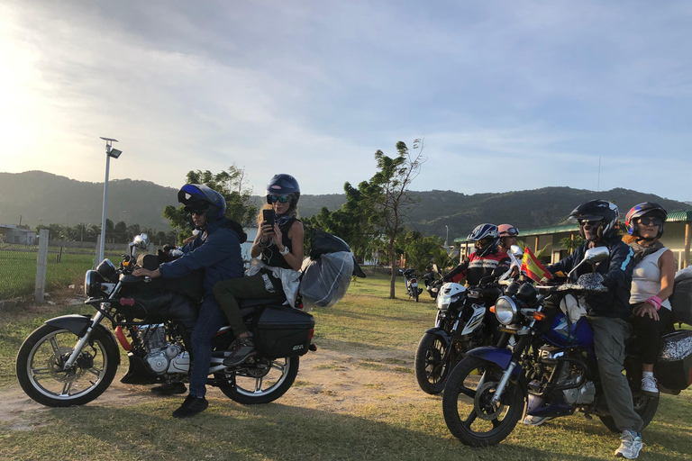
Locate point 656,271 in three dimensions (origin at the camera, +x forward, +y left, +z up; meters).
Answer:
(4.13, -2.73, -0.36)

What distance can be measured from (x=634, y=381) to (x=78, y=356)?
16.1 feet

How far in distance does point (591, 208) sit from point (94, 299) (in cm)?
445

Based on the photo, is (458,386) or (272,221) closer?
(458,386)

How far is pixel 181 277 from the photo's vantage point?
169 inches

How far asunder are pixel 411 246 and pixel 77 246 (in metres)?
32.0

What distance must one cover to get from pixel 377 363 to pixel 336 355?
74 centimetres

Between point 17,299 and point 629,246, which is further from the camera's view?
point 17,299

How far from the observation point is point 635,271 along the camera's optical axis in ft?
13.8

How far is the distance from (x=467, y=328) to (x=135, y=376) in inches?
134

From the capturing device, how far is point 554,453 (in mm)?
3701

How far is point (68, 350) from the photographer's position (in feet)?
13.6

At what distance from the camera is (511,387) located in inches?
149

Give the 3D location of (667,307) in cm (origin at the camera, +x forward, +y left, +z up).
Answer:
(412, -282, -68)

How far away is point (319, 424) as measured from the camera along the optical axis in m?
4.05

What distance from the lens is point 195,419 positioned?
4008 millimetres

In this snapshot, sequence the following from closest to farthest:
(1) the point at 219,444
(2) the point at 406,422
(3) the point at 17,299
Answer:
1. (1) the point at 219,444
2. (2) the point at 406,422
3. (3) the point at 17,299

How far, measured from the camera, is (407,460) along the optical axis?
11.2 ft

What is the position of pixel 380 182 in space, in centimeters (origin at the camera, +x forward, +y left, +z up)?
(2084, -154, 214)

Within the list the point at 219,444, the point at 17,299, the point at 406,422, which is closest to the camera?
the point at 219,444

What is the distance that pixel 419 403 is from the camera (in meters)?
4.89

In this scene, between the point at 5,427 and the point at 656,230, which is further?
the point at 656,230

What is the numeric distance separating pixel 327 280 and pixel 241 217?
17.1 m
